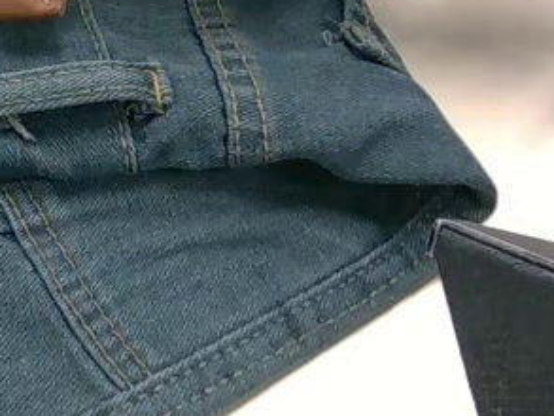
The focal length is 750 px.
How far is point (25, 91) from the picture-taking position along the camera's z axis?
19.4 cm

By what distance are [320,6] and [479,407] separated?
179 mm

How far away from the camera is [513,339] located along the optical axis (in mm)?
91

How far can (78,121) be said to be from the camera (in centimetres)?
20.0

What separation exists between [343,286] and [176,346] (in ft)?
0.165

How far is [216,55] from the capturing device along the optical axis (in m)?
0.228

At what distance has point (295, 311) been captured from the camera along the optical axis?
0.206 meters

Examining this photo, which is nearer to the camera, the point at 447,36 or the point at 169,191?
the point at 169,191

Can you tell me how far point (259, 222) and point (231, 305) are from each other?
0.026 metres

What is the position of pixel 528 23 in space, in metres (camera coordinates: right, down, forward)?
(0.095, -0.071, 0.306)

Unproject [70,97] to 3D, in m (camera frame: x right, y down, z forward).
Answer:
(-0.056, -0.030, 0.196)

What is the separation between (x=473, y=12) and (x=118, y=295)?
0.616 feet

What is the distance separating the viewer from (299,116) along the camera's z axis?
0.722 ft

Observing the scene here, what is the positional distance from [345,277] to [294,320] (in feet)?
0.063

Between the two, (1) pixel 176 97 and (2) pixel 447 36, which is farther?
(2) pixel 447 36

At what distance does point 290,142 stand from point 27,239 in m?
0.078

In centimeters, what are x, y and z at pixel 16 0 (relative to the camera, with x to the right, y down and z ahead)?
(-6.9, -5.5, 19.0)

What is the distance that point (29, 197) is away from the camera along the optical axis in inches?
7.64

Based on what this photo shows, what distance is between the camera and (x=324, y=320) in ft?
0.687

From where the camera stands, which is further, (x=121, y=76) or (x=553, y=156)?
(x=553, y=156)

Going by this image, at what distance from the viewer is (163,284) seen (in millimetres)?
196
